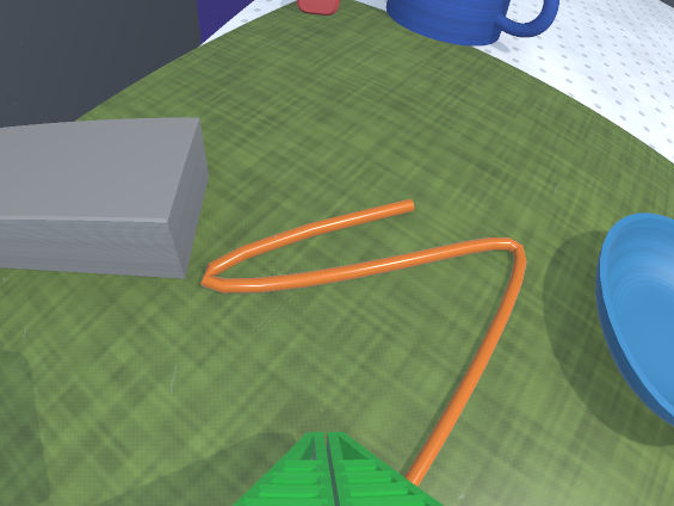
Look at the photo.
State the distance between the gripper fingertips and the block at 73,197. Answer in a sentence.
The block at 73,197 sits 108 mm from the gripper's fingertips.
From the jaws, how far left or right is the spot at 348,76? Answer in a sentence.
To line the gripper up with the spot at 348,76, it needs to move 23 mm to the right.
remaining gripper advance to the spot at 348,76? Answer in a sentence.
The spot at 348,76 lies ahead of the gripper tips, along the gripper axis, by 163 mm.
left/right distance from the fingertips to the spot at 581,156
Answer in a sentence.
The TCP must translate sideways to align with the spot at 581,156, by 145 mm to the right.
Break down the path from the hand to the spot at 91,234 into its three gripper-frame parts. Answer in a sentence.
For the tool tip to get to the spot at 91,234, move it 73 mm to the left, 42 mm up and 46 mm forward.
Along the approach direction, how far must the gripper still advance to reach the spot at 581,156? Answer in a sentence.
Ignoring sideways offset, the spot at 581,156 is ahead of the fingertips along the approach axis by 122 mm.
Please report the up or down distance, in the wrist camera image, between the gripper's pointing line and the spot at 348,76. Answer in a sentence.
In tool coordinates, the vertical delta from the gripper's pointing axis to the spot at 348,76 is 101 mm up.
